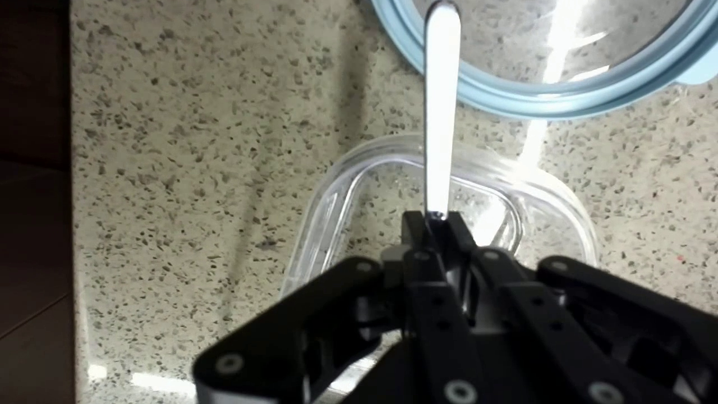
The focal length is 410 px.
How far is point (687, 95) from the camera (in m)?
0.213
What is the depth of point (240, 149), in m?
0.229
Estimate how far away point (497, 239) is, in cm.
23.5
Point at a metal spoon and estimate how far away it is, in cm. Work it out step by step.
Pixel: (442, 113)
Opposite edges: (424, 108), (455, 109)
Span in the image = √((455 - 424)² + (109 - 108)²) = 31 px
Real span ≈ 1.1 cm
Depth = focal length × real span / span in the image = 410 × 1.1 / 31 = 14.5 cm
